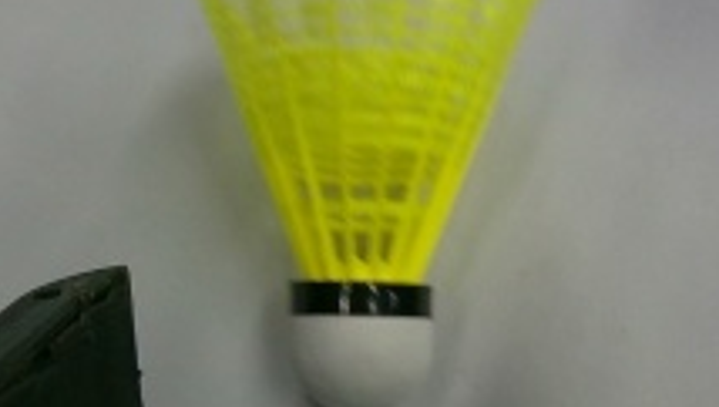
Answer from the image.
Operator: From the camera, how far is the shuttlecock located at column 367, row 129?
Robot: 4.8 inches
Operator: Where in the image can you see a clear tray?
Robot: This image doesn't seem to have a clear tray in it.
